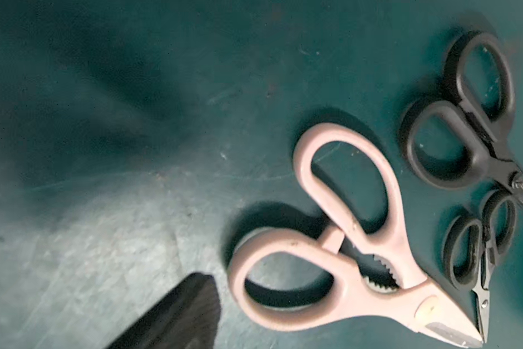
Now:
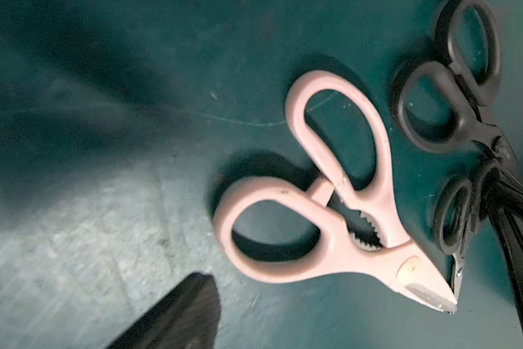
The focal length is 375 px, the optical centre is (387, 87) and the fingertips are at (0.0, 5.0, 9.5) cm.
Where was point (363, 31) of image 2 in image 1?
[368, 79]
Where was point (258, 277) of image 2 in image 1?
[273, 326]
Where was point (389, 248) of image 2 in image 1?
[406, 289]
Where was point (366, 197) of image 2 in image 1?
[378, 240]
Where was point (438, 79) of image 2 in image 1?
[448, 117]
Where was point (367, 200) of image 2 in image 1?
[380, 244]
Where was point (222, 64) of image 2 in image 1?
[230, 127]
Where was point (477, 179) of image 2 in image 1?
[490, 216]
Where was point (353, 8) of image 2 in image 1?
[356, 59]
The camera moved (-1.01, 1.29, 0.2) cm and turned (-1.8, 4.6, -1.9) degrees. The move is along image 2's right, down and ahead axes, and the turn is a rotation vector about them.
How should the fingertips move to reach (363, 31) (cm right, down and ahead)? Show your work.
In image 1: (368, 79)
Lens distortion: small
Corrected for the turn = (368, 79) rotated by (1.8, -4.6, 1.9) degrees = (338, 66)
Parallax in y = 66 - 31 = 35 px
Pixels from centre = 66 - 87 = -21 px
Depth = (focal length * move down - pixels from centre * move ahead) / parallax = (375 * 1.29 - (-21) * 0.2) / 35 = (483.75 - (-4.2)) / 35 = 487.95 / 35 = 13.9 cm
Right of the camera ~ -0.9 cm
Down from the camera ~ -1.9 cm
From the fingertips = (right, down, depth) - fingertips = (-0.9, -1.9, 13.9) - (0.0, 5.0, 9.5) = (-0.9, -6.9, 4.4) cm
Between the fingers? no
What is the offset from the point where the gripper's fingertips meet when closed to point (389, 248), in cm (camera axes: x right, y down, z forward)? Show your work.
In image 1: (406, 289)
Lens distortion: small, but non-square pixels can throw off triangulation
Depth ~ 18.8 cm
Right of the camera ~ 0.1 cm
Down from the camera ~ 7.6 cm
From the fingertips = (right, down, depth) - fingertips = (0.1, 7.6, 18.8) - (0.0, 5.0, 9.5) = (0.1, 2.6, 9.3) cm
Between the fingers? no
